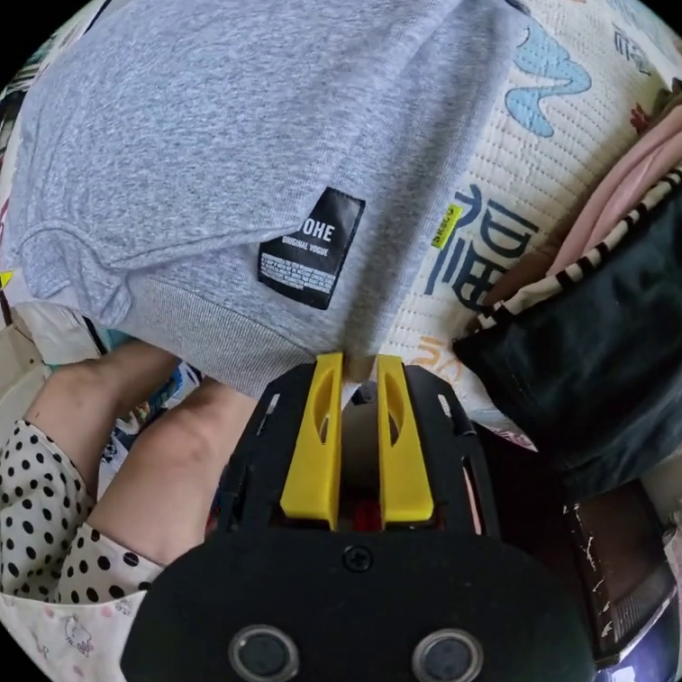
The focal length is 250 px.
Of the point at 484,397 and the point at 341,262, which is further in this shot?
the point at 484,397

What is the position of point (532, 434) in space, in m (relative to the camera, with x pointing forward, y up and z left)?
(0.214, -0.097, -0.206)

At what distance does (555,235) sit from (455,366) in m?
0.142

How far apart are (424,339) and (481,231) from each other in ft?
0.315

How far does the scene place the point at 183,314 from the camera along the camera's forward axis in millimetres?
191

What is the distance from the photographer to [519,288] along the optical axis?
16.0 cm

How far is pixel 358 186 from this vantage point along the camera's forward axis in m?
0.144

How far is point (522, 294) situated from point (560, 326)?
3.6 cm

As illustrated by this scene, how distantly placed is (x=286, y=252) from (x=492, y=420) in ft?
0.913

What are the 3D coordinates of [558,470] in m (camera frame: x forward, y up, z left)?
(0.212, -0.153, -0.263)

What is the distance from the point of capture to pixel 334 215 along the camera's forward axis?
153 millimetres

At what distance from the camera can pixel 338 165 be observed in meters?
0.136

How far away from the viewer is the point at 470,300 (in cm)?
18.7

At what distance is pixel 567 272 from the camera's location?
0.397 ft

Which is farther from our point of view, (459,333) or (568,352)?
(459,333)

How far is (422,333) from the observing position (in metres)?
0.202

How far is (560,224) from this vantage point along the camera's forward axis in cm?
14.2

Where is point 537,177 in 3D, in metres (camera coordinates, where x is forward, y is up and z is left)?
(0.131, 0.126, -0.139)

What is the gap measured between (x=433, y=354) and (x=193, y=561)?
0.209 metres

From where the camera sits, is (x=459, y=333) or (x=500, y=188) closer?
(x=500, y=188)
